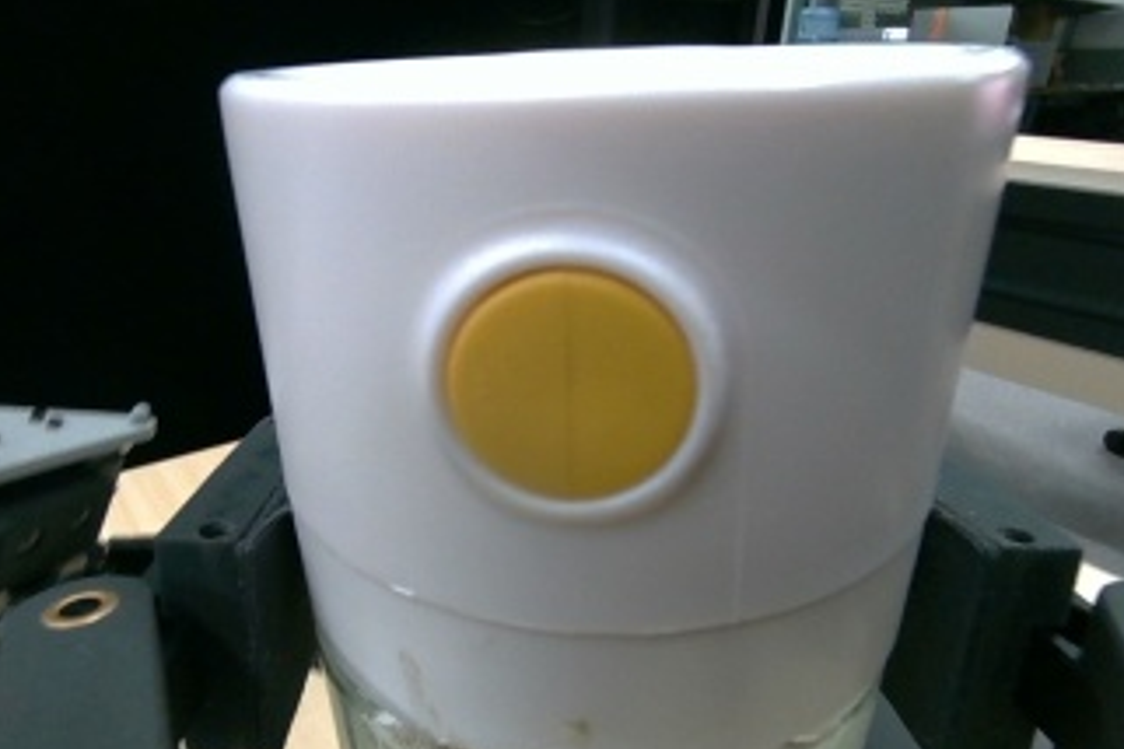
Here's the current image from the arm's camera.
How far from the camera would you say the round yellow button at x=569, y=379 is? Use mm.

51mm.

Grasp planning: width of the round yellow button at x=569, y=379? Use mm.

17mm.

